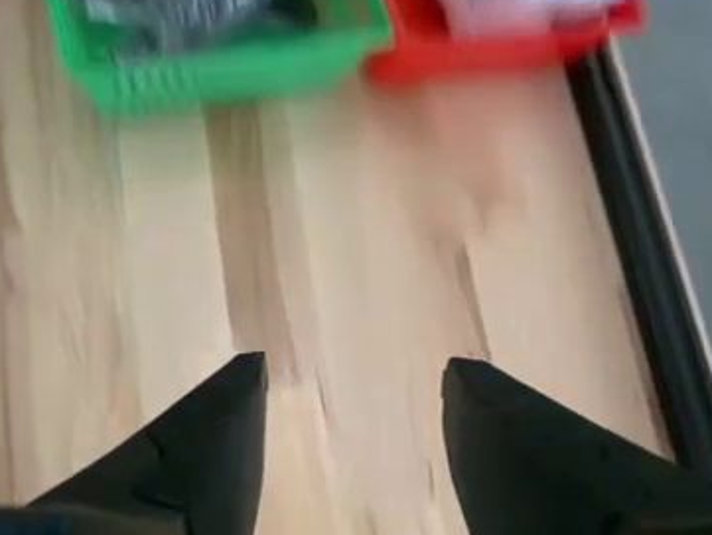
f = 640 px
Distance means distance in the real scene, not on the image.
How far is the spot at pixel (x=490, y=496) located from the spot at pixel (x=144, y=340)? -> approx 22.6cm
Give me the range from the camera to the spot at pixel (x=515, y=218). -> Estimated at 36.7cm.
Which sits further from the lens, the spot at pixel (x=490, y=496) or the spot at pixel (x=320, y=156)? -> The spot at pixel (x=320, y=156) is the more distant one.
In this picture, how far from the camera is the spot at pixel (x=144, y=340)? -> Roughly 28.3cm from the viewpoint.
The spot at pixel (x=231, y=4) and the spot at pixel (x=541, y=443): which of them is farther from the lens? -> The spot at pixel (x=231, y=4) is more distant.
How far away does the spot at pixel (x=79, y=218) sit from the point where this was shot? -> Its depth is about 28.8cm.
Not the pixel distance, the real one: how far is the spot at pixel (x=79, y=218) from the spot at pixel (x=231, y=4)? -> 13.2cm or so.
